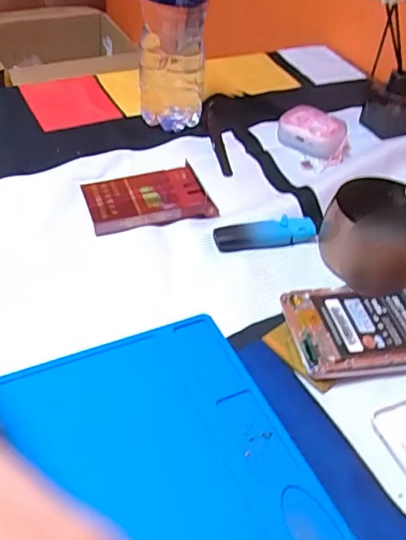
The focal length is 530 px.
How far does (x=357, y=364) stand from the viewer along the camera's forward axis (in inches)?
13.27

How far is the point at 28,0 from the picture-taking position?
131.2 centimetres

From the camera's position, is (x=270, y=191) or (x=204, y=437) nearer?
(x=204, y=437)

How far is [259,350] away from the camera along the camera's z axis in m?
0.360

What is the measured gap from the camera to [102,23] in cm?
130.1

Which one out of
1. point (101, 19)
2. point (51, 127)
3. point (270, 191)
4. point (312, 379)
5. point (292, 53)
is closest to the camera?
point (312, 379)

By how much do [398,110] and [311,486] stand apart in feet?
1.416

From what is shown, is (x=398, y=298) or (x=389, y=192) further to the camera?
(x=389, y=192)

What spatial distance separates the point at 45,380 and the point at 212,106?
368 mm

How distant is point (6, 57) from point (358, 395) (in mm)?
1275

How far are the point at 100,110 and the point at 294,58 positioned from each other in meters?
0.296

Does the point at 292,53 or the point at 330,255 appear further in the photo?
the point at 292,53

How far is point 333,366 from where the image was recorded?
0.335 metres

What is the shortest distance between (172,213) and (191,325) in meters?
0.115

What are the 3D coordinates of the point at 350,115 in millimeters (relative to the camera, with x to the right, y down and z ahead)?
(169, -177, 622)

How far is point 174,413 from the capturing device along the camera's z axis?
32.0cm

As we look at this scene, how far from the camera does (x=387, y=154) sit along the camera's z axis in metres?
0.539

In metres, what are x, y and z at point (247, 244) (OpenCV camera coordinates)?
(0.036, -0.021, 0.434)

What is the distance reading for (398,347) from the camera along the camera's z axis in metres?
0.355

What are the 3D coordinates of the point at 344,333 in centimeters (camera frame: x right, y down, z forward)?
(9.5, 4.3, 35.7)

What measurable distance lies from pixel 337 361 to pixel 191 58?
1.103 feet

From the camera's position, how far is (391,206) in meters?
0.449

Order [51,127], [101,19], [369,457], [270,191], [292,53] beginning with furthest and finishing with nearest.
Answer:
[101,19] → [292,53] → [51,127] → [270,191] → [369,457]
